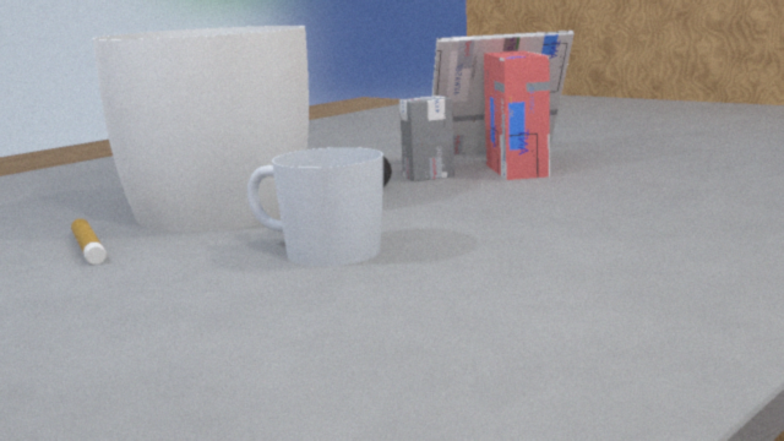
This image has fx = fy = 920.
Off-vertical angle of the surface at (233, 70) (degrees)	1 degree
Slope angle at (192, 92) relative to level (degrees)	89 degrees
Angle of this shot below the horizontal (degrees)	14 degrees
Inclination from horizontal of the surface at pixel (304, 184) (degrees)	87 degrees
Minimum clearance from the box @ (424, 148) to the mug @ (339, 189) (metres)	0.246 m
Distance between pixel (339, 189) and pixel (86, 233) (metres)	0.259 m
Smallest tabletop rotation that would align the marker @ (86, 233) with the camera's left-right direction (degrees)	65 degrees
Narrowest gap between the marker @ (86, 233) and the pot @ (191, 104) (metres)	0.046 m
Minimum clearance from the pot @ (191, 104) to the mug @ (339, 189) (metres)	0.055 m
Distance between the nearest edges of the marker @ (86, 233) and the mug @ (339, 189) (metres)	0.130 m
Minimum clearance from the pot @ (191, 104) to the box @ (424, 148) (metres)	0.132 m
